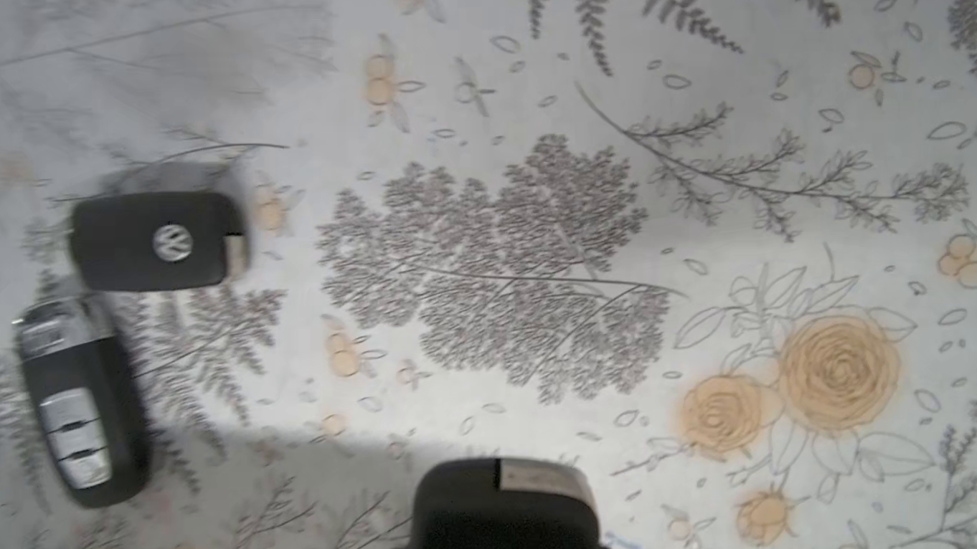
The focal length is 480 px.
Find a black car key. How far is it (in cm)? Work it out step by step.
Pixel: (77, 369)
Endpoints: (53, 299), (119, 501)
Size in pixels = √((119 - 53)² + (501 - 299)²) = 213 px
True size ≈ 7.8 cm
Depth = focal length × true size / size in pixels = 480 × 7.8 / 213 = 17.6 cm
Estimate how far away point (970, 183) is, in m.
0.159
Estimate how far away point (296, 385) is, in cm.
19.2
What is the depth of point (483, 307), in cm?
18.1
